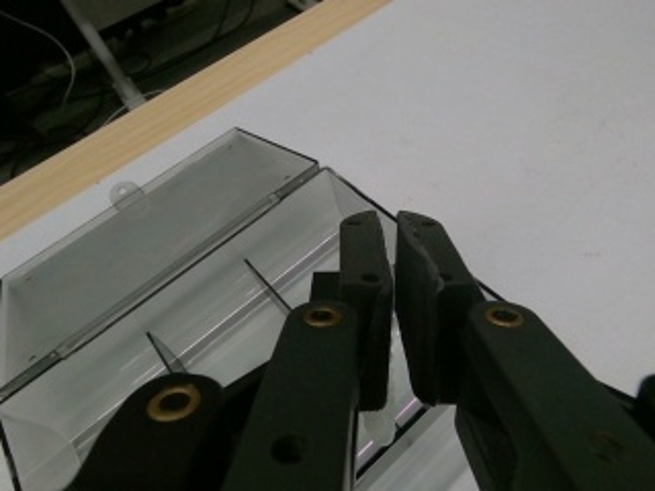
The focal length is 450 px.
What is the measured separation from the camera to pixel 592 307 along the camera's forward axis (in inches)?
8.07

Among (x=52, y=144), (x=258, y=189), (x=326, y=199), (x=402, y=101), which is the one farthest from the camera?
(x=52, y=144)

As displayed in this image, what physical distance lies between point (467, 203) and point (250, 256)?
5.05 inches

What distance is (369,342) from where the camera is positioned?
0.271 ft

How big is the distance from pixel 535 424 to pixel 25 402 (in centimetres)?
22.1

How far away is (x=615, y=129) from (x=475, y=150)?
88mm

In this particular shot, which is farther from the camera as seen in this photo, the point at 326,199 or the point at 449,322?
the point at 326,199

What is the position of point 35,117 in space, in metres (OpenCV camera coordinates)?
(-0.953, -0.420, 1.512)

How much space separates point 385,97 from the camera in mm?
327

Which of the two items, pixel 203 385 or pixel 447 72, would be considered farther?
pixel 447 72

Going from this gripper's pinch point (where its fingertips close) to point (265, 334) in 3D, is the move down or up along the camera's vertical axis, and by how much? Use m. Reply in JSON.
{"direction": "down", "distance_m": 0.038}

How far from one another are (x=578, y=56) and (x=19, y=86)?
1.79 metres

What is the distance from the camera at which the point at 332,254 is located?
0.25 m

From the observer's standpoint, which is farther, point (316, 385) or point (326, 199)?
point (326, 199)

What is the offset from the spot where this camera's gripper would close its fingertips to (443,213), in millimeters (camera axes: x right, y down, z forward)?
(50, -26, 142)

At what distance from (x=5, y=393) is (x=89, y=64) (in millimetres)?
1653

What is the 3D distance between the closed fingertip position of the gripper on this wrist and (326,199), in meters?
0.14

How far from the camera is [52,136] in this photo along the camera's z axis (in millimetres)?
1440

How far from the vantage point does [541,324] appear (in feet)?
0.23

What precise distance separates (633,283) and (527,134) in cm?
11.7

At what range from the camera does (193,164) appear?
1.049ft

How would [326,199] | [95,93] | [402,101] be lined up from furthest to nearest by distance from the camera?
[95,93], [402,101], [326,199]

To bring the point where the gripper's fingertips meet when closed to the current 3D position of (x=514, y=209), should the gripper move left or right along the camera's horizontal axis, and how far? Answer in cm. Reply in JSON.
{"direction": "right", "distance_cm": 9.0}

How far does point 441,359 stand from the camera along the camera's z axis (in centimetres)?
8.2

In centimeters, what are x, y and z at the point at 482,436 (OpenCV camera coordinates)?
(2.6, 3.2, 7.3)

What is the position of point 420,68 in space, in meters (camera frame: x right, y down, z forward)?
(0.072, -0.137, 0.339)

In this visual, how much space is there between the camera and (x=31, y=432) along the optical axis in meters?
0.20
